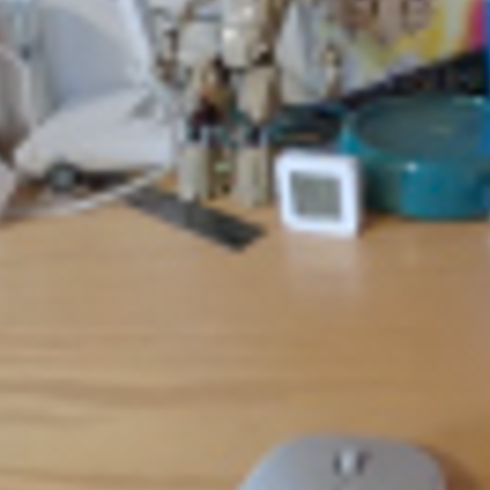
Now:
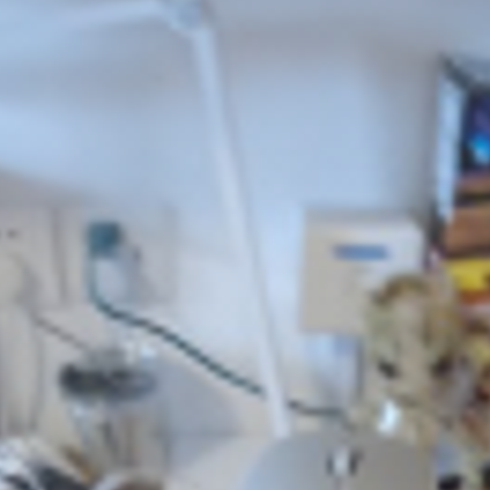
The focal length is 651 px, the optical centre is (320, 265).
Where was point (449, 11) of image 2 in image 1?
out of view
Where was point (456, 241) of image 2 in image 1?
out of view
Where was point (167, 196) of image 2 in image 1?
out of view
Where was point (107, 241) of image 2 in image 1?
out of view
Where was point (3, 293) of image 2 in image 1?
out of view
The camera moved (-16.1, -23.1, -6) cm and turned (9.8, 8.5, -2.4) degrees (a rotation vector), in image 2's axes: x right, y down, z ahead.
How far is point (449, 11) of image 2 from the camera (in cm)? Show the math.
In image 1: out of view, so can't triangulate
Estimated depth ≈ 45.0 cm
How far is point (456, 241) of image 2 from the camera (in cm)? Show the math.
In image 1: out of view, so can't triangulate
Estimated depth ≈ 44.9 cm
